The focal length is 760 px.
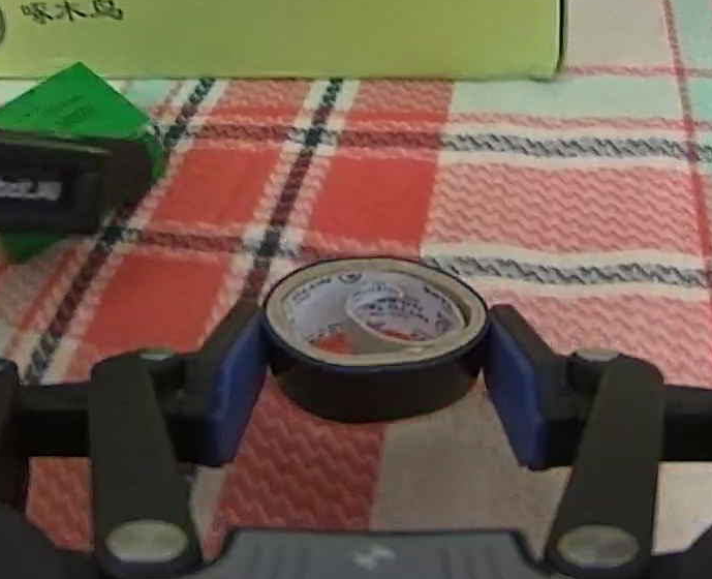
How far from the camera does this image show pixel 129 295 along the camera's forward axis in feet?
0.679

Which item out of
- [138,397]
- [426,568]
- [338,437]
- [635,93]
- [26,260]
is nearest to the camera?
[426,568]

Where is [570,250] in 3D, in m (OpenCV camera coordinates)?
(0.058, -0.009, 0.202)

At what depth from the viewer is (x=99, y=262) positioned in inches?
8.51

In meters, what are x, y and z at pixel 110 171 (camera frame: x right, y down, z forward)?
(-0.057, -0.026, 0.170)

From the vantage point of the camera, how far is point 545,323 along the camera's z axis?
0.186 m

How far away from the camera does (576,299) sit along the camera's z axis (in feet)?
0.625

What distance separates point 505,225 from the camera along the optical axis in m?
0.210

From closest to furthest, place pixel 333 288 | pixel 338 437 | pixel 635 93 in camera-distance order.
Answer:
pixel 333 288 → pixel 338 437 → pixel 635 93

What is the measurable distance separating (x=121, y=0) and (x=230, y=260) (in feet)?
0.371

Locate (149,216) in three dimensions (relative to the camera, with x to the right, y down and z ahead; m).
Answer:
(-0.063, -0.021, 0.228)

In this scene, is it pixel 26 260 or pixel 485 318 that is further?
pixel 26 260

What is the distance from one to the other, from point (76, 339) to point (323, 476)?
78mm

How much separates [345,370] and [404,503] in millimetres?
57

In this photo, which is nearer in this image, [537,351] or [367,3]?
[537,351]

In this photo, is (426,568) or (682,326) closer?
(426,568)

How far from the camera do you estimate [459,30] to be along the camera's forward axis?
0.238 metres

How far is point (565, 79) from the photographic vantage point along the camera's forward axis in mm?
249

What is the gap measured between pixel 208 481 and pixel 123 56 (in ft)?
0.580

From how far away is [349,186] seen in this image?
227 millimetres

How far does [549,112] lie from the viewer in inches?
9.43

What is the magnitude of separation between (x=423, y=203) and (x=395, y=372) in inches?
4.39

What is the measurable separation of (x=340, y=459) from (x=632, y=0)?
0.217 metres
